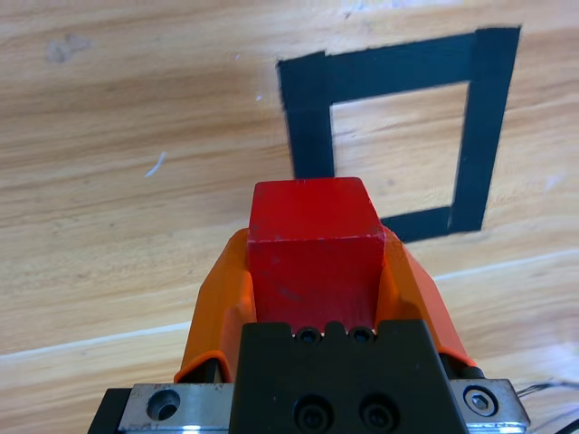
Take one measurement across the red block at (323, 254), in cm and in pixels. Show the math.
Physical size ≈ 4.0 cm
Edge pixels: (249, 258), (383, 251)
Size in the image = √((383 − 249)² + (258 − 251)²) = 134 px
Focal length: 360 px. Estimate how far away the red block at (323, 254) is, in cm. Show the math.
Distance = focal length × physical size ÷ size in the image = 360 × 4.0 ÷ 134 = 10.7 cm
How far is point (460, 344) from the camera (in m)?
0.09
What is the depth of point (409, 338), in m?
0.08
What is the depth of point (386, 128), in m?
0.16
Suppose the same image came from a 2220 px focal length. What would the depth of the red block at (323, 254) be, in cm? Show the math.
Distance = focal length × physical size ÷ size in the image = 2220 × 4.0 ÷ 134 = 66.3 cm
